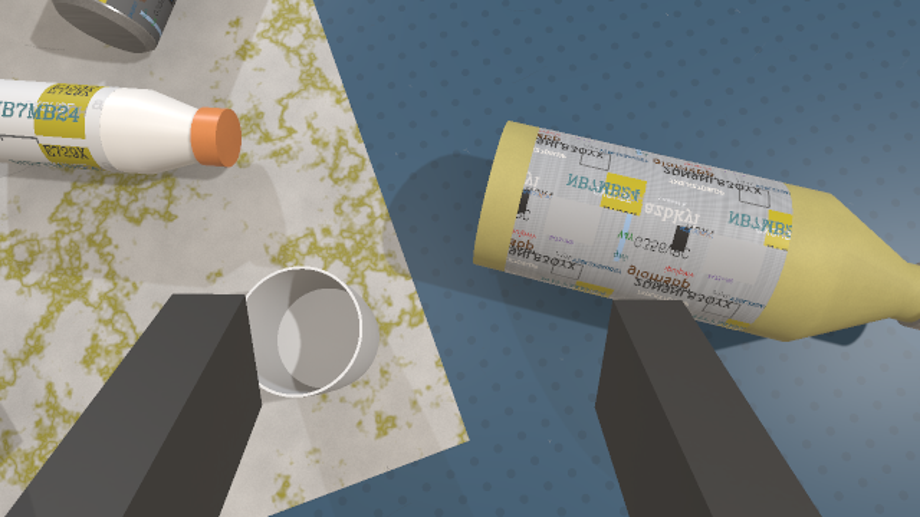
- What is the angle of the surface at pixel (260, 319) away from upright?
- About 2°
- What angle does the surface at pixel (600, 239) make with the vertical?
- About 60°
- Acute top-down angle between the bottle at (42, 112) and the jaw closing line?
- About 5°
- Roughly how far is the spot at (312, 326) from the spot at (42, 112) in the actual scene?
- About 6.7 in
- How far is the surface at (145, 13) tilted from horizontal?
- About 76°
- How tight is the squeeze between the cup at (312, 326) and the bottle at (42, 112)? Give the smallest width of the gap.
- About 2.9 in
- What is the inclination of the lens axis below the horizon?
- About 79°
